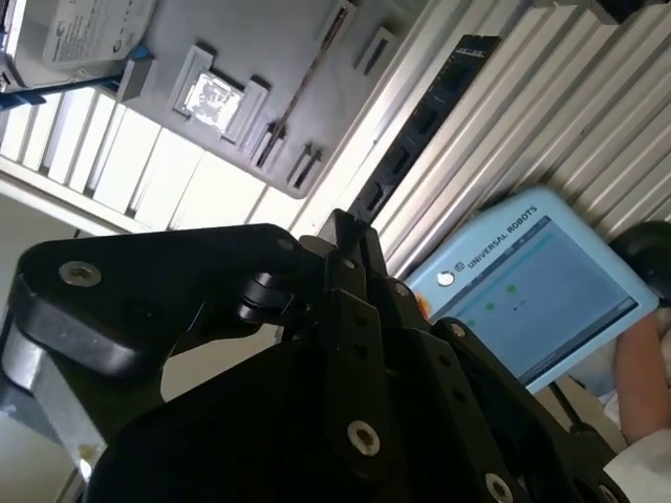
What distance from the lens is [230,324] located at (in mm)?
102

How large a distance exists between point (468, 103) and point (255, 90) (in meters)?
0.18

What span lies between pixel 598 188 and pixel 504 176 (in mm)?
96

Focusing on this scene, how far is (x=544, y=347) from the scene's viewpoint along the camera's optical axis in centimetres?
45.2

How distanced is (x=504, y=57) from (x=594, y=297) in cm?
25.5

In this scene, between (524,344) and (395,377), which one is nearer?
(395,377)

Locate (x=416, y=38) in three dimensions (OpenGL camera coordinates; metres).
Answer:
(0.065, 0.169, -0.328)

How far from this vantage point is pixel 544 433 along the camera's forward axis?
3.40 inches

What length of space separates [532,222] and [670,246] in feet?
0.55

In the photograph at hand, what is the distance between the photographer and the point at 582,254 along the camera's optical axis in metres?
0.40

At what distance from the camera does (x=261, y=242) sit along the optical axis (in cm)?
10.8

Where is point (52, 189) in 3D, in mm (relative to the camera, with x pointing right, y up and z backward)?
(-259, 57, -377)

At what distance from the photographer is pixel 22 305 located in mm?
66

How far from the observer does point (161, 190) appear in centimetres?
38.2

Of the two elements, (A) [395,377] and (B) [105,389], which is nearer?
(B) [105,389]

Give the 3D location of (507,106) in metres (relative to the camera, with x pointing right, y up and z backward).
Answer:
(0.150, 0.125, -0.357)

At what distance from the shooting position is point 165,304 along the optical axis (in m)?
0.08

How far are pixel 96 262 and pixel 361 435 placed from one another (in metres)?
0.06

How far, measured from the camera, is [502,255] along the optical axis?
1.291 ft

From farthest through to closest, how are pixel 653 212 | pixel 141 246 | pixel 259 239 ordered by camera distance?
pixel 653 212, pixel 259 239, pixel 141 246

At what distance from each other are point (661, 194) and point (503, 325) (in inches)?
7.81

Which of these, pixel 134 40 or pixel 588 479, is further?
pixel 134 40

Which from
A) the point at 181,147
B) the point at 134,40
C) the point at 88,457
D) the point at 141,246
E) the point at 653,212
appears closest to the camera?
the point at 88,457
